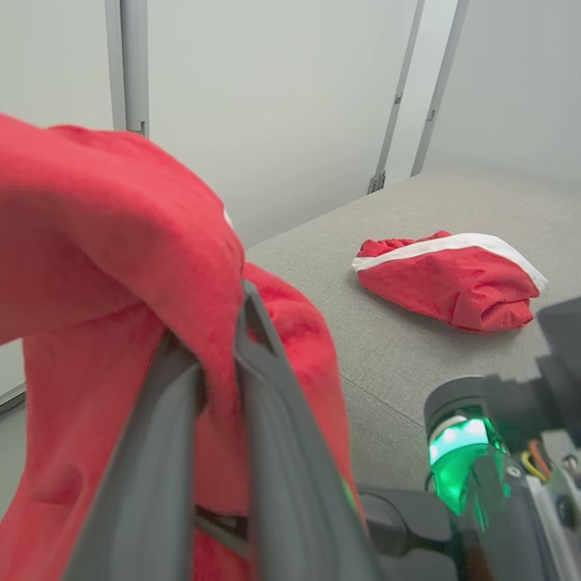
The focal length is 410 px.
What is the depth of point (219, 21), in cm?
75.7
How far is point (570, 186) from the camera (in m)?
1.12
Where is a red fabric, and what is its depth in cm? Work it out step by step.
Pixel: (467, 287)
Opposite edges: (436, 317), (463, 248)
Span in the image = √((463 − 436)² + (317 − 248)²) = 74 px
Real span ≈ 8.0 cm
Depth = focal length × real span / span in the image = 410 × 8.0 / 74 = 44.3 cm
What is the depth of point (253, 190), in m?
1.05
